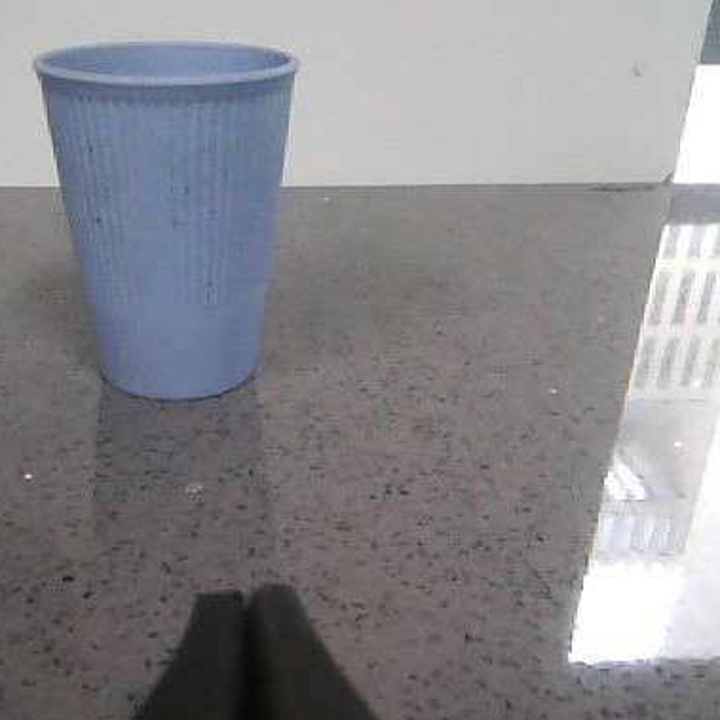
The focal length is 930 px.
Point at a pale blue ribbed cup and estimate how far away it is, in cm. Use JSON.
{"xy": [164, 217], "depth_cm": 28.1}
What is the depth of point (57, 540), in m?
0.250
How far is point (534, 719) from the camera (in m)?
0.199
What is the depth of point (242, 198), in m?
0.286
